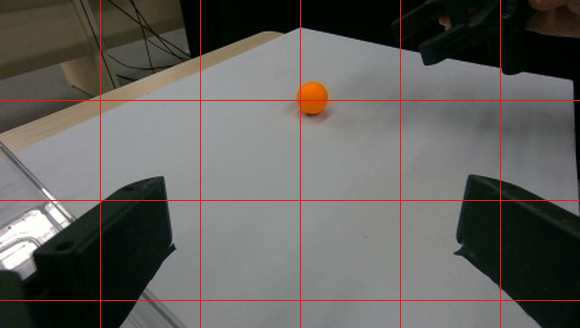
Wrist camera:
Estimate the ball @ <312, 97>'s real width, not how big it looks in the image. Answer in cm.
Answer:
4 cm
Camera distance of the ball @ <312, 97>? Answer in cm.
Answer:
37 cm
